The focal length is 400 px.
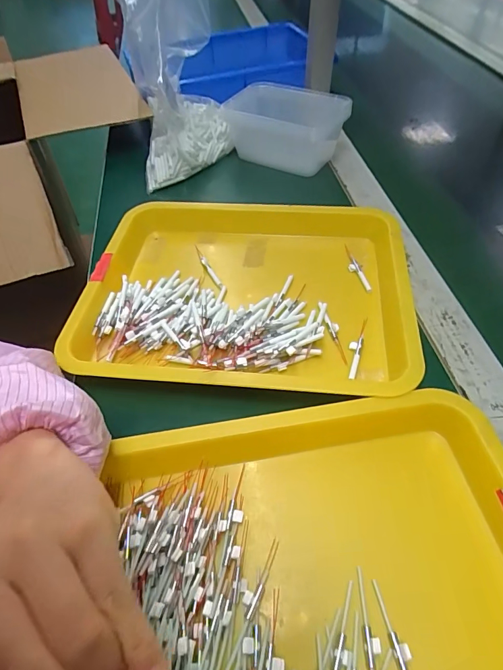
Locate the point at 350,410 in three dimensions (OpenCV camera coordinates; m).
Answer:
(0.079, 0.060, 0.320)

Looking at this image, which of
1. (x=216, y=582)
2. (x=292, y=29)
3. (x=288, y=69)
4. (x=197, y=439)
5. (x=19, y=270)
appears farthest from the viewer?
(x=292, y=29)

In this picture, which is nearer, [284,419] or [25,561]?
[25,561]

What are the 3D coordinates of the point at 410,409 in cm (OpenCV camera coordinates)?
(12.5, 5.8, 31.4)

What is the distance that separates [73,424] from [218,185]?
1.557ft

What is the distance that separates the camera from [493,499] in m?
0.28

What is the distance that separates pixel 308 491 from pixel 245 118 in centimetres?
51.6

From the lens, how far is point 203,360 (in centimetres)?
38.2

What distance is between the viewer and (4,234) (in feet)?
1.91

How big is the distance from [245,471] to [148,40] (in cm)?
59.3

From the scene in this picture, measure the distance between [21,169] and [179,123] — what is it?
0.24 m

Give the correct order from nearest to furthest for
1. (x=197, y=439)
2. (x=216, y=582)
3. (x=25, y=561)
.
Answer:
(x=25, y=561) → (x=216, y=582) → (x=197, y=439)

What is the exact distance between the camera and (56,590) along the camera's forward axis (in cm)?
14.2

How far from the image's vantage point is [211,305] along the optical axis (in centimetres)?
42.5

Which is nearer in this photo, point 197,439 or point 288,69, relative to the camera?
point 197,439

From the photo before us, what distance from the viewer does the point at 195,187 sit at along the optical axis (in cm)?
61.4

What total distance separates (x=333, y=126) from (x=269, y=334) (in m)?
0.38

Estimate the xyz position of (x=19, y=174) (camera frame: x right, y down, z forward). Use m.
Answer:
(-0.340, -0.236, 0.586)

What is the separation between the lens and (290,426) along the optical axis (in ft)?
1.03

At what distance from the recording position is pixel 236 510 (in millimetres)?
298

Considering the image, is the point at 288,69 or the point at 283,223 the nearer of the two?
the point at 283,223

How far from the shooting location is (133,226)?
1.640 feet

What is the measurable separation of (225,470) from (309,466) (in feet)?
0.22
